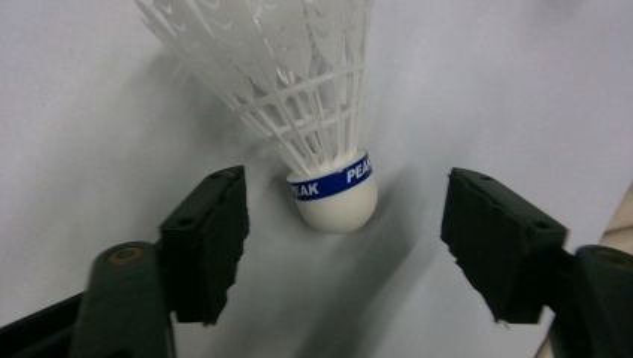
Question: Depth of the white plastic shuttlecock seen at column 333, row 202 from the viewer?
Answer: 9.2 centimeters.

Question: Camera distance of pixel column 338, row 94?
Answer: 7.2 centimeters.

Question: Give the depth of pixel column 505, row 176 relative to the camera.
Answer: 12.3 centimeters.

